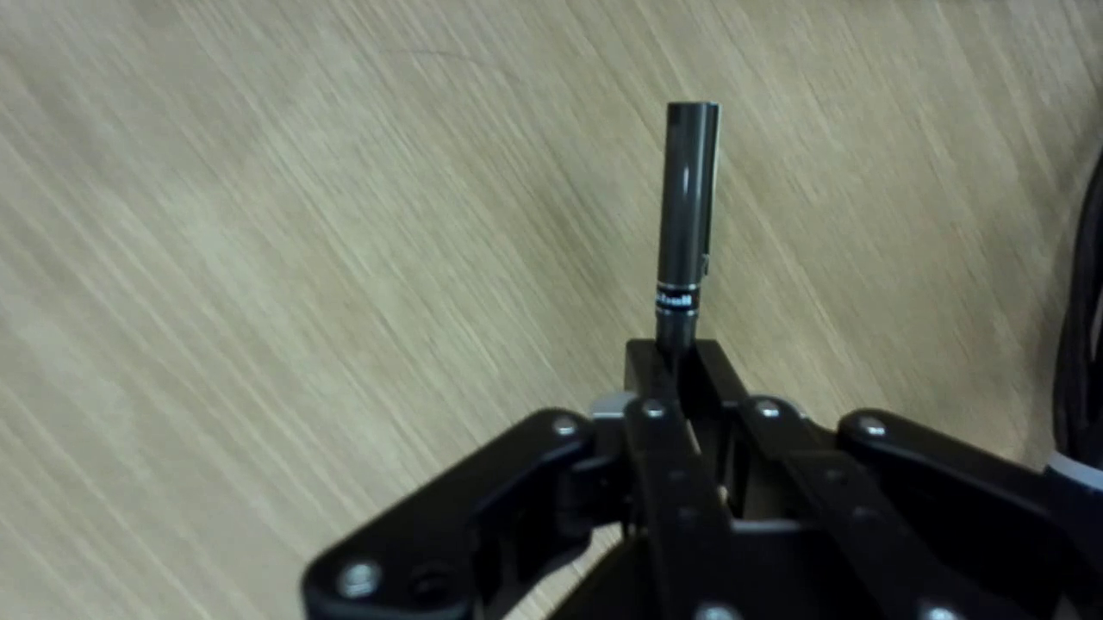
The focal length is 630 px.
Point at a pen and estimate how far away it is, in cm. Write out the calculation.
Position in the image: (687, 197)
Edges: (677, 366), (693, 103)
Size in the image = sqrt((693 - 677)^2 + (366 - 103)^2) = 263 px
Actual size: about 6.3 cm
Depth = focal length * actual size / size in the image = 630 * 6.3 / 263 = 15.1 cm
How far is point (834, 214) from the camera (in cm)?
16.5
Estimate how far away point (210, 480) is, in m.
0.193
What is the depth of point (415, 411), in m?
0.186
